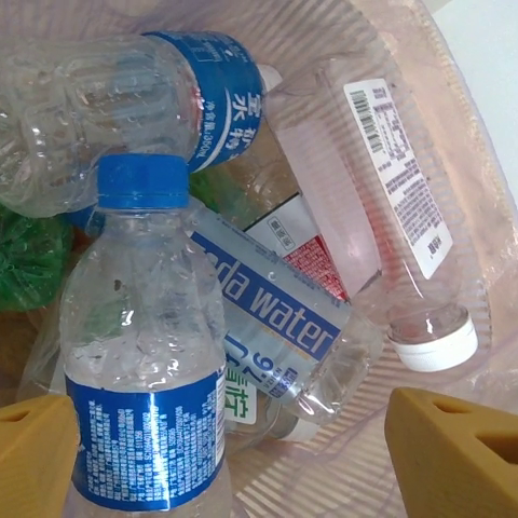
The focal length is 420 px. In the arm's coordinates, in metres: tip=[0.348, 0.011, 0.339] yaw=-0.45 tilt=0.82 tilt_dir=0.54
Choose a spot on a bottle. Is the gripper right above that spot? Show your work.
Bottle: at (140, 328)
Going straight down, the gripper lands at: (168, 393)
Error right in the image ~ -0.008 m
Error up in the image ~ 0.018 m
Image right, in the arm's axes = (cos(yaw), sin(yaw)) = (cos(-0.45), sin(-0.45)) = (0.900, -0.435)
Image up, in the arm's axes = (-sin(yaw), cos(yaw)) = (0.435, 0.900)
Move = error right * image right + error up * image up = -0.008 * (0.900, -0.435) + 0.018 * (0.435, 0.900) = (0.001, 0.020) m
Target = tip + move = (0.348, 0.011) + (0.001, 0.020) = (0.349, 0.031) m
Distance to move = sqrt(0.001**2 + 0.020**2) = 0.02002 m
Lined up (within 0.02 m)? 0.02002 >= 0.02, so no
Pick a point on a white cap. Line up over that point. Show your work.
White cap: at (446, 353)
Going straight down, the gripper lands at: (168, 393)
Error right in the image ~ 0.139 m
Error up in the image ~ 0.009 m
Image right, in the arm's axes = (cos(yaw), sin(yaw)) = (cos(-0.45), sin(-0.45)) = (0.900, -0.435)
Image up, in the arm's axes = (-sin(yaw), cos(yaw)) = (0.435, 0.900)
Move = error right * image right + error up * image up = 0.139 * (0.900, -0.435) + 0.009 * (0.435, 0.900) = (0.129, -0.052) m
Target = tip + move = (0.348, 0.011) + (0.129, -0.052) = (0.477, -0.041) m
Distance to move = sqrt(0.129**2 + (-0.052)**2) = 0.139 m
Already lined up (within 0.02 m)? 0.139 >= 0.02, so no
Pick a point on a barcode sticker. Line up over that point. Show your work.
Barcode sticker: at (369, 97)
Going straight down, the gripper lands at: (168, 393)
Error right in the image ~ 0.096 m
Error up in the image ~ 0.125 m
Image right, in the arm's axes = (cos(yaw), sin(yaw)) = (cos(-0.45), sin(-0.45)) = (0.900, -0.435)
Image up, in the arm's axes = (-sin(yaw), cos(yaw)) = (0.435, 0.900)
Move = error right * image right + error up * image up = 0.096 * (0.900, -0.435) + 0.125 * (0.435, 0.900) = (0.141, 0.071) m
Target = tip + move = (0.348, 0.011) + (0.141, 0.071) = (0.489, 0.082) m
Distance to move = sqrt(0.141**2 + 0.071**2) = 0.158 m
Already lined up (within 0.02 m)? 0.158 >= 0.02, so no
